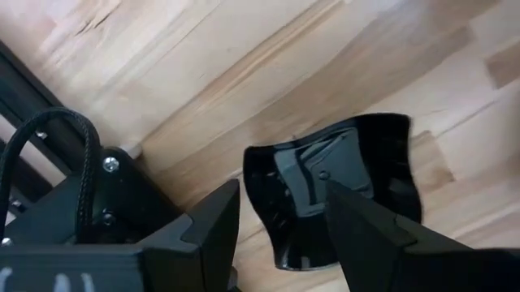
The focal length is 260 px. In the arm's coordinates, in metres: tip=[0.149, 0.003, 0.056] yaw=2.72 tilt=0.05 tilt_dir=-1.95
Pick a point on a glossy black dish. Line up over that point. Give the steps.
Glossy black dish: pixel (280, 173)
Going straight down, the gripper lands at: (279, 155)
Error right in the image ≈ 0.000 m
Error up in the image ≈ -0.011 m
Image right, in the arm's axes = (cos(yaw), sin(yaw)) = (cos(2.72), sin(2.72)) = (-0.912, 0.409)
Image up, in the arm's axes = (-sin(yaw), cos(yaw)) = (-0.409, -0.912)
Move = error right × image right + error up × image up = 0.000 × (-0.912, 0.409) + (-0.011) × (-0.409, -0.912) = (0.004, 0.010) m
Target = tip + move = (0.149, 0.003) + (0.004, 0.010) = (0.153, 0.013) m
Length of the move = √(0.004² + 0.010²) = 0.011 m
Lined up already (within 0.02 m)? 0.011 < 0.02, so yes
